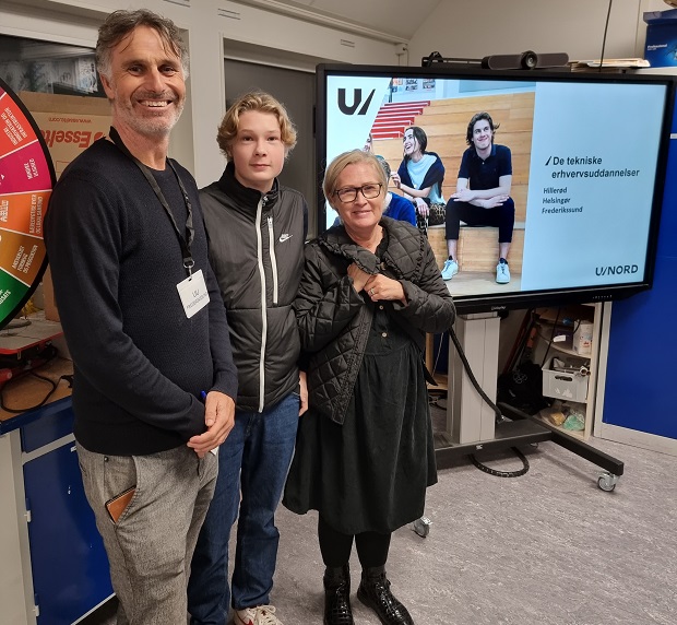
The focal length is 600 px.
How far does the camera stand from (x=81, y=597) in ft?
5.69

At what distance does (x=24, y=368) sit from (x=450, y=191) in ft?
5.33

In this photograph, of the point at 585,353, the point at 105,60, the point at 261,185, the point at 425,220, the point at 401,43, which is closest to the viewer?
the point at 105,60

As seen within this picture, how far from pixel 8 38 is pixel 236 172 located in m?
1.40

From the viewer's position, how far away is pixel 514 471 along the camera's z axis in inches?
111

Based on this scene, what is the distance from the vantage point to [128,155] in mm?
1176

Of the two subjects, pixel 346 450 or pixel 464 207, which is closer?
pixel 346 450

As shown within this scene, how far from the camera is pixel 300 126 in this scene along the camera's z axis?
12.0 ft

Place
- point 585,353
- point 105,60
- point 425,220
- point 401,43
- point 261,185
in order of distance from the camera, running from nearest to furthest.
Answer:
point 105,60, point 261,185, point 425,220, point 585,353, point 401,43

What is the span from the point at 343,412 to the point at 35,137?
0.98m

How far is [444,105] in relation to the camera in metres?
2.34

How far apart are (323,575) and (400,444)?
648 mm

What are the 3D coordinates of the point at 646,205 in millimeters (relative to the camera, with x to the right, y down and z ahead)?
(1418, -489, 2775)

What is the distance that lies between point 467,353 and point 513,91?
112 cm

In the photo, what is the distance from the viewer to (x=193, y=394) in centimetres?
127

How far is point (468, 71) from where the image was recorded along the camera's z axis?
2303 mm

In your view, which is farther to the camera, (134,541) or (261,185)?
(261,185)

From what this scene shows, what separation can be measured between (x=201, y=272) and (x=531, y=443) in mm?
2129

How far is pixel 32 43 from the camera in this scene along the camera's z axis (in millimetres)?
2301

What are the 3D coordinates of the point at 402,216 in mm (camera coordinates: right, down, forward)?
(246, -368, 2328)

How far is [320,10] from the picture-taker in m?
3.19

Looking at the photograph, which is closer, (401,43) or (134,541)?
(134,541)

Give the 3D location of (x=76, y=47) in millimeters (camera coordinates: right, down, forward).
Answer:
(-1052, -1065, 2428)
